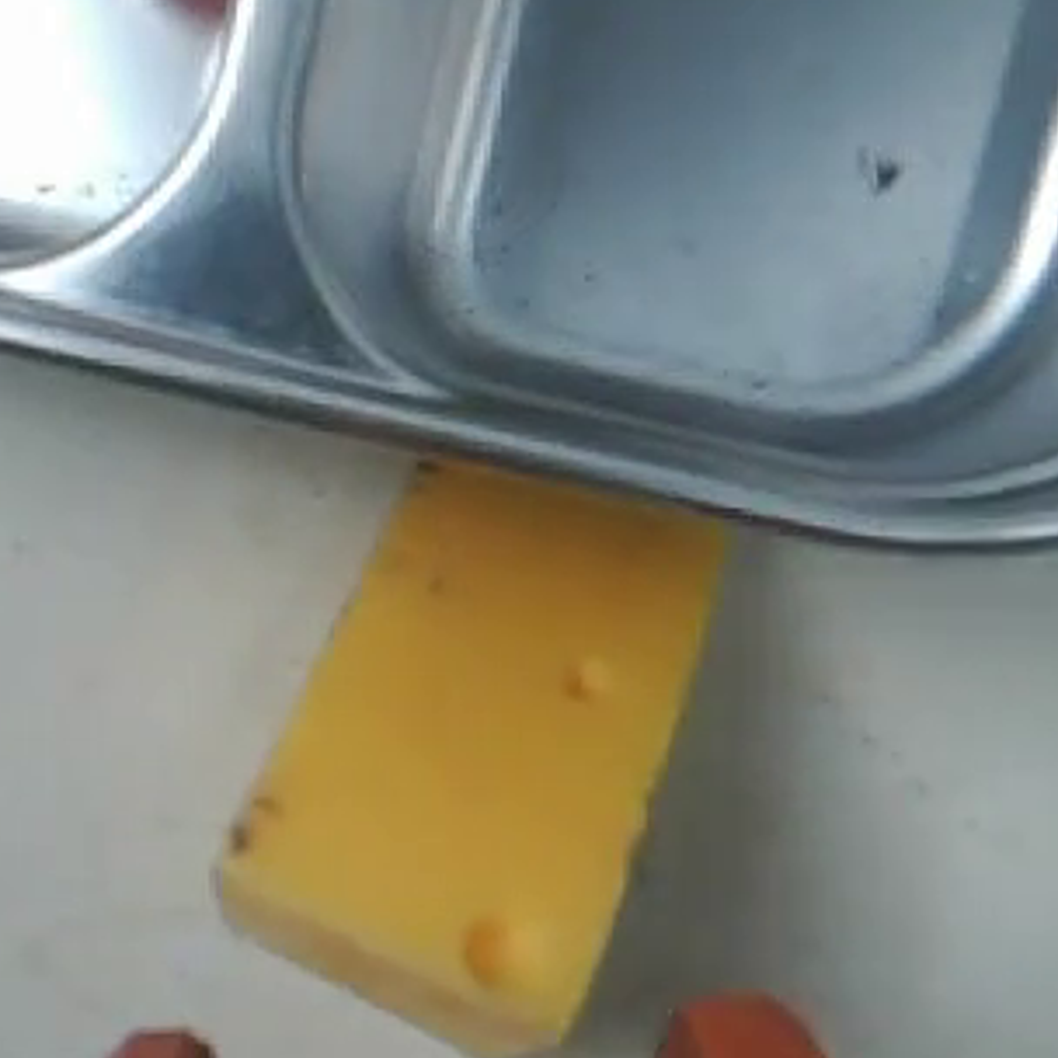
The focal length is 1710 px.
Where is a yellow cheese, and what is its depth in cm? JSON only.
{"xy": [440, 826], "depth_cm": 15.2}
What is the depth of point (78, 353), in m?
0.130
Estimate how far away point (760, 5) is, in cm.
18.2
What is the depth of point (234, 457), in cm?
19.0
